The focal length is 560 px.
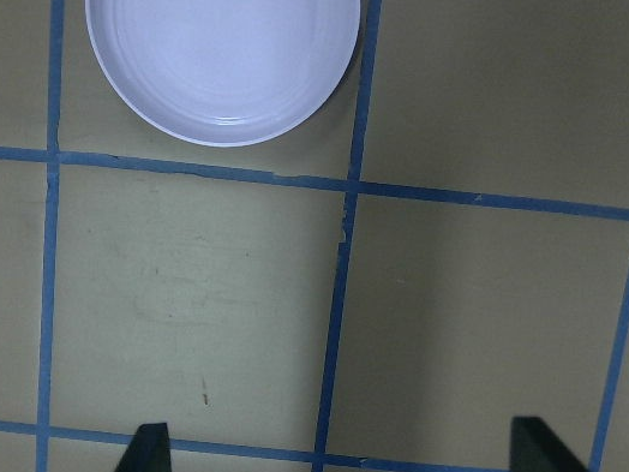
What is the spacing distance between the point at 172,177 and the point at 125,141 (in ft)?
0.154

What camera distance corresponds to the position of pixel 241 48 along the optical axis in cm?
43.0

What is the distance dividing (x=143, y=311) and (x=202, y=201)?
0.108m

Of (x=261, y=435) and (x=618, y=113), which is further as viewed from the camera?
(x=261, y=435)

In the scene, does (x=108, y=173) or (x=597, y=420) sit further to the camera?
(x=597, y=420)

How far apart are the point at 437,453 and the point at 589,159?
0.280 meters

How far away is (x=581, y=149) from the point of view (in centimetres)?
45.4

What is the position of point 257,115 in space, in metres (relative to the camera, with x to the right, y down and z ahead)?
(-0.045, -0.094, 0.434)

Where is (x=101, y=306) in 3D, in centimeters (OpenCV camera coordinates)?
(-18.0, 6.0, 46.5)

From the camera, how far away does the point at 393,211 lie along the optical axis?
45.9cm

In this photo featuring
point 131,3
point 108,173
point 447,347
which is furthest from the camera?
point 447,347

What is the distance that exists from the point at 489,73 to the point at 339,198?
15.3 centimetres

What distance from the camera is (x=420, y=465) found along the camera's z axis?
0.497 meters

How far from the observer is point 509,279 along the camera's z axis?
1.545 ft

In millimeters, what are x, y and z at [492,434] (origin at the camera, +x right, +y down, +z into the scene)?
(156, 173, 494)

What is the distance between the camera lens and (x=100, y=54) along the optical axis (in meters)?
0.407

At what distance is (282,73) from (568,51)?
0.735 ft

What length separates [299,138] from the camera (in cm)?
44.7

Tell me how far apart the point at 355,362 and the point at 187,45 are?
29.4 cm

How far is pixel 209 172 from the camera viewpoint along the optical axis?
1.476ft

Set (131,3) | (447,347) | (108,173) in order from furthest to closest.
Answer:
(447,347) > (108,173) > (131,3)

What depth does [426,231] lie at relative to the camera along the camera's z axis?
0.462 metres

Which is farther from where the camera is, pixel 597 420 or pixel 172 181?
pixel 597 420
